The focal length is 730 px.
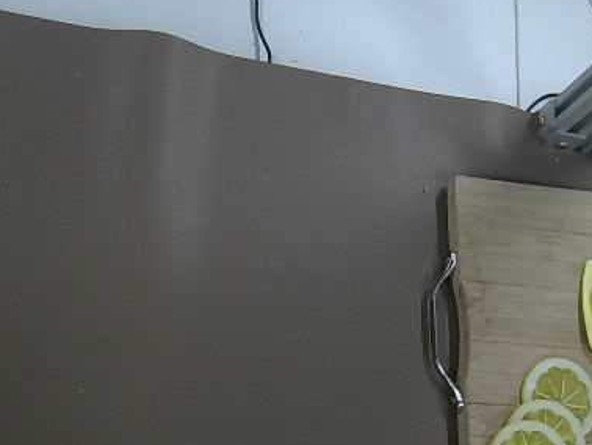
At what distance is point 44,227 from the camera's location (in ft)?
1.639

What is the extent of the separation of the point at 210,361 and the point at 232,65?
23.6cm

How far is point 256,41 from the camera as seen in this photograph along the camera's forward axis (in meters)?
0.724

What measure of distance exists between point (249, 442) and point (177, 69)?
0.938ft

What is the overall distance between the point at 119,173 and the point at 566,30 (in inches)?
21.31

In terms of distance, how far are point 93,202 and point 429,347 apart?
264 millimetres

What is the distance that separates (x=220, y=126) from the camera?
1.835 feet

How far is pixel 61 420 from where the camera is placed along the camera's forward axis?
45.8 centimetres

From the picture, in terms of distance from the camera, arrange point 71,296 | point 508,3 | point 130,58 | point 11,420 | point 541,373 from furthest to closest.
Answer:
point 508,3, point 130,58, point 541,373, point 71,296, point 11,420

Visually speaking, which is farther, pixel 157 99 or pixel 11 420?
pixel 157 99

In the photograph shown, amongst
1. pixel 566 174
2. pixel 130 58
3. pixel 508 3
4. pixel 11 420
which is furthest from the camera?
pixel 508 3

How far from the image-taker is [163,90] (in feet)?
1.835

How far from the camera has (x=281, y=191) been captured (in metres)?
0.551

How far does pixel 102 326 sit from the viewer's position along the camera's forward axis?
1.590 ft

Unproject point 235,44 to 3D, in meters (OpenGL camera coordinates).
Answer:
(-0.059, 0.173, -0.718)

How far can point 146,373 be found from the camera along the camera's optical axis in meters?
0.480

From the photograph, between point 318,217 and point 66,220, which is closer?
point 66,220

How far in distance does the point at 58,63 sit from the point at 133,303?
19.4 centimetres

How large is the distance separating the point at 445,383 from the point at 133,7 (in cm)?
45.5

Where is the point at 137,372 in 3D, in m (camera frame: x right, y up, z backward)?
(-0.106, -0.100, -0.479)

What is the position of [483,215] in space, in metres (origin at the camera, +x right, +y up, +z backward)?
(0.143, 0.005, -0.564)

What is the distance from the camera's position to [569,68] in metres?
0.798

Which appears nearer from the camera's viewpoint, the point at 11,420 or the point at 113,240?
the point at 11,420
